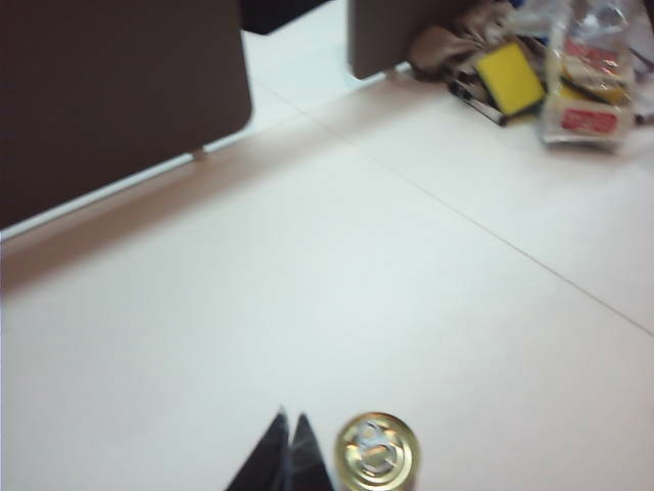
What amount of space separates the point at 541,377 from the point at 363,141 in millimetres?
443

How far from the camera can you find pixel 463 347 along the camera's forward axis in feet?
1.51

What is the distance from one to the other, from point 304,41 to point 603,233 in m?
0.75

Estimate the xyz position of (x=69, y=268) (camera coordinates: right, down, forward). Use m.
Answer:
(-0.320, 0.026, 0.562)

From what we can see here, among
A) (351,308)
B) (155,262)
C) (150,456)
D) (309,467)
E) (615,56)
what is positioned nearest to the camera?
(309,467)

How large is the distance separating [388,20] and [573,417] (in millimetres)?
659

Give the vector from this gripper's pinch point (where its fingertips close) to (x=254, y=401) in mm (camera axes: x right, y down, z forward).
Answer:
(-65, 105, 335)

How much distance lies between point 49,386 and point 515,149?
2.179ft

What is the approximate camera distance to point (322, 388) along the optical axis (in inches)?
17.19

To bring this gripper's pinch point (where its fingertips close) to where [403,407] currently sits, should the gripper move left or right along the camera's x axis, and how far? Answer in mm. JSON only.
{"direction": "right", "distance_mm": 70}

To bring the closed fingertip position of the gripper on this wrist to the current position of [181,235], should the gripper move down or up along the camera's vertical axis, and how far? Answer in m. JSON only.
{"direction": "up", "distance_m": 0.052}

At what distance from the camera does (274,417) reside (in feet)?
1.37

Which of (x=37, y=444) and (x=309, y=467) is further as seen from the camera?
(x=37, y=444)

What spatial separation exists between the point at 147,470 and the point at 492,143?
0.62 meters

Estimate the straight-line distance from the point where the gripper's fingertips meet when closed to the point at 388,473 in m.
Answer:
0.21

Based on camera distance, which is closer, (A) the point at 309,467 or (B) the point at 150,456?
(A) the point at 309,467

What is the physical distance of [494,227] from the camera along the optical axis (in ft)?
1.92

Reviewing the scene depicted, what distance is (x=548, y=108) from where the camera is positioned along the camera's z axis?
2.223 ft

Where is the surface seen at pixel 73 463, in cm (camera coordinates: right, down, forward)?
(-22.4, 18.5, 39.6)

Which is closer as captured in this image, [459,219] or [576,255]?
[576,255]

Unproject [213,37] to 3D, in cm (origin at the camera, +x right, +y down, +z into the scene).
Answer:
(-16.0, -27.3, 60.8)

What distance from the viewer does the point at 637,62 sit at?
81.1 centimetres

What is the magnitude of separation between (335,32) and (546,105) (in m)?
0.56

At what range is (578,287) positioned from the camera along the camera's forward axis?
51.1 centimetres

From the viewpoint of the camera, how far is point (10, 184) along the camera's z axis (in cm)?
55.3

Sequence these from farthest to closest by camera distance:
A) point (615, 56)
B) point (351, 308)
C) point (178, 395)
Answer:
point (615, 56) > point (351, 308) > point (178, 395)

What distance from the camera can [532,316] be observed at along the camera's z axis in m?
0.48
